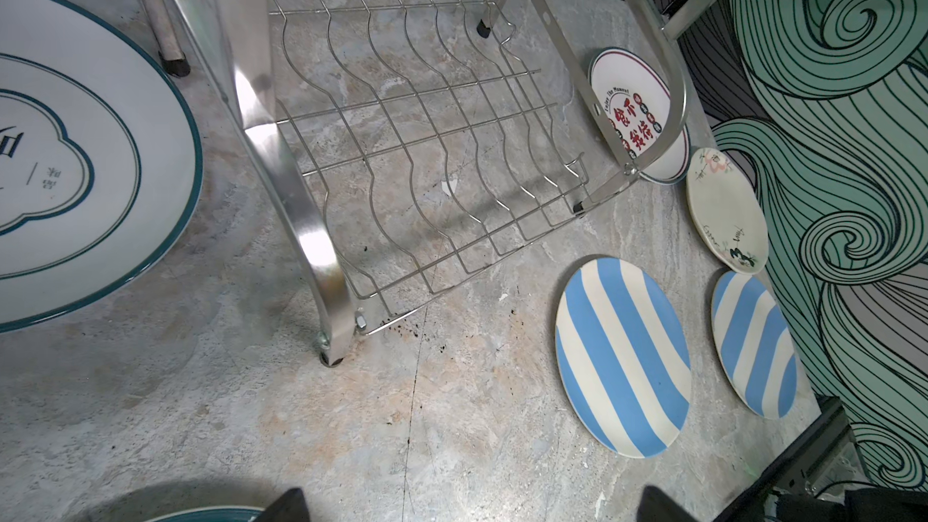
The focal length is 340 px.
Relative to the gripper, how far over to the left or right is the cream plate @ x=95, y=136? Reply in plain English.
About 9.2 inches left.
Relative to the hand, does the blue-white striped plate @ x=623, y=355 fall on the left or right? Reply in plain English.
I'm going with right.
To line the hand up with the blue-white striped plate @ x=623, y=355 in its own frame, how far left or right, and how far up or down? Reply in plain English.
Move 6.7 inches right and 5.2 inches down.
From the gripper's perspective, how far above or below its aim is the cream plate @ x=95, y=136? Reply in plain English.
Roughly 3.1 inches up.
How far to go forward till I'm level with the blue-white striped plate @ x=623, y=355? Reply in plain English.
Close to 10.0 inches.
